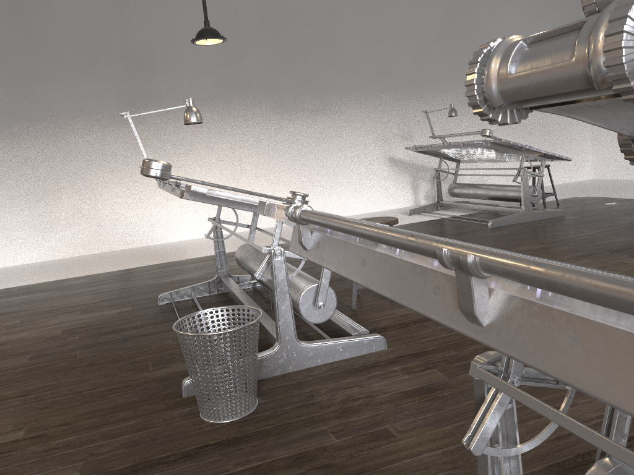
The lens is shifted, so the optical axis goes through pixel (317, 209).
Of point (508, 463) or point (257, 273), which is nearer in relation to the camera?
point (508, 463)

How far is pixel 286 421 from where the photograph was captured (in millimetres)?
2055

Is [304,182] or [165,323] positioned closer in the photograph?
[165,323]

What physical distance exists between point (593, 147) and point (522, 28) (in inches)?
95.2

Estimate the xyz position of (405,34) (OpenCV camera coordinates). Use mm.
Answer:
(1322, -2592, 8161)

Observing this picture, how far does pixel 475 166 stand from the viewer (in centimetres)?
872

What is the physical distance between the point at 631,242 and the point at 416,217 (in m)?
3.01

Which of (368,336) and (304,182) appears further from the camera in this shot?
(304,182)

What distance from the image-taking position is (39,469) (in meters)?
1.90

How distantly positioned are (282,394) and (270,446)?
1.31ft

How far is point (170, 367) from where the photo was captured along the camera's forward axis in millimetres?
2732

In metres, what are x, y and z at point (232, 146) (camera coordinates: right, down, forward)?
(-1.14, -0.85, 7.41)

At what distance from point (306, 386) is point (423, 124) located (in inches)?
258

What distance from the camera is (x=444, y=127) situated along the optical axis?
848 cm

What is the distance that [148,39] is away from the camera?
696cm

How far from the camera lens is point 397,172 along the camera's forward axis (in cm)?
827

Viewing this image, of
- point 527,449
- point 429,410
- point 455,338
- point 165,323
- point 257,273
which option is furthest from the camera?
point 165,323

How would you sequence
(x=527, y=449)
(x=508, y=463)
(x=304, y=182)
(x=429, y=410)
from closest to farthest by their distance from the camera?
(x=527, y=449), (x=508, y=463), (x=429, y=410), (x=304, y=182)

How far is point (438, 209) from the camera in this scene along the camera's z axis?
7516mm

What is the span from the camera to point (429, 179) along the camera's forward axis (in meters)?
8.45

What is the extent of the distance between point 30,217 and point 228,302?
4.02 metres

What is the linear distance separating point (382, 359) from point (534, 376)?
5.13 ft

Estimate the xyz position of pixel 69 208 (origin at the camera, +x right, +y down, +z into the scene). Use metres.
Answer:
(-3.06, -0.01, 6.79)
